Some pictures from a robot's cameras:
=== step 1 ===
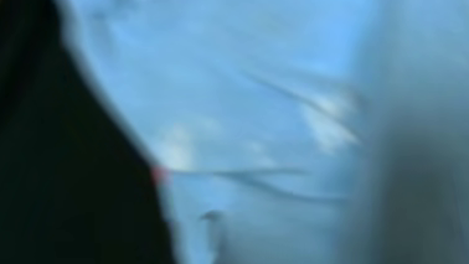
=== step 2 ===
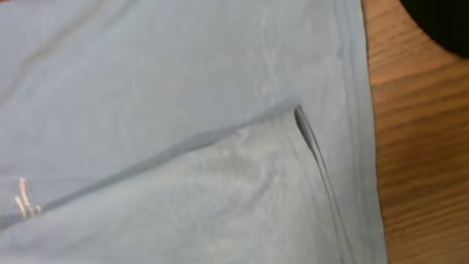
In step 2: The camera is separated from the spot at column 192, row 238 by 0.29 meters.
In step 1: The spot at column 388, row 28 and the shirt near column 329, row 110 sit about 0.03 meters from each other.
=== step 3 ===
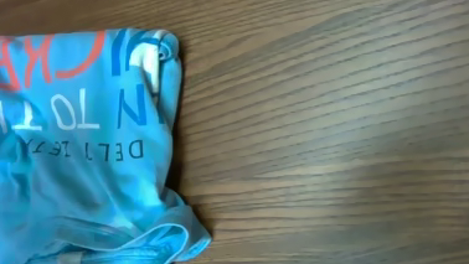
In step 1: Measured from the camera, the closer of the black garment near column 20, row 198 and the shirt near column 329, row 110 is the shirt.
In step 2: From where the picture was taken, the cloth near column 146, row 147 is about 0.29 meters away.
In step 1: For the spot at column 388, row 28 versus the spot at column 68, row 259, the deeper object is the spot at column 68, row 259.
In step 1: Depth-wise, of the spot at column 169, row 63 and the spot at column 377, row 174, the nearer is the spot at column 377, row 174.
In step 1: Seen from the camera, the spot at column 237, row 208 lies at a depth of 0.13 meters.
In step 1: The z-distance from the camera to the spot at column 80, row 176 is 0.15 meters.
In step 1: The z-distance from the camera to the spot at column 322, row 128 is 0.12 meters.
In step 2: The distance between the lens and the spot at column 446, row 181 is 0.23 meters.
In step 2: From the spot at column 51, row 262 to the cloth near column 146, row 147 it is 0.13 meters.
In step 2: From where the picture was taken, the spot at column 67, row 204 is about 0.32 meters away.
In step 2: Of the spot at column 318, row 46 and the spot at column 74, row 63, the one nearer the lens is the spot at column 318, row 46.
